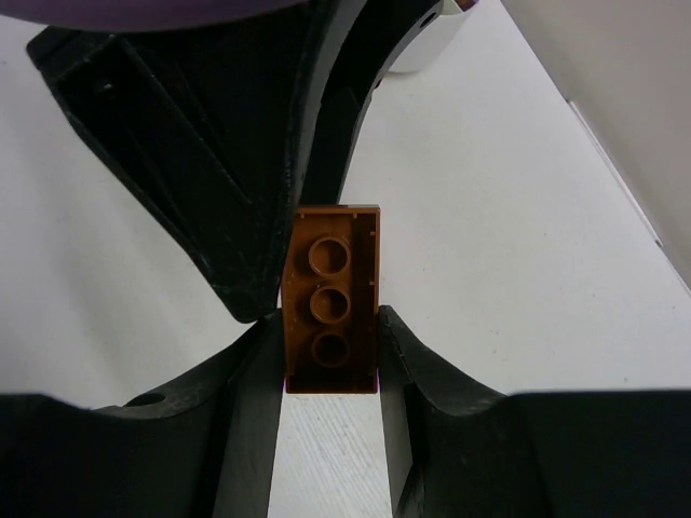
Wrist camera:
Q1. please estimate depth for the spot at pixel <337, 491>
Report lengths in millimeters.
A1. Around 320 mm

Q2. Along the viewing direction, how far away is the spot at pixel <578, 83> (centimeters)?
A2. Around 57.9 cm

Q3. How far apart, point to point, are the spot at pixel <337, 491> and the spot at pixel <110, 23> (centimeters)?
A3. Around 32.9 cm

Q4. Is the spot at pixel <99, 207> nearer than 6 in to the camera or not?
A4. No

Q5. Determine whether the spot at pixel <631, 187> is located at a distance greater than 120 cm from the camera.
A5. No

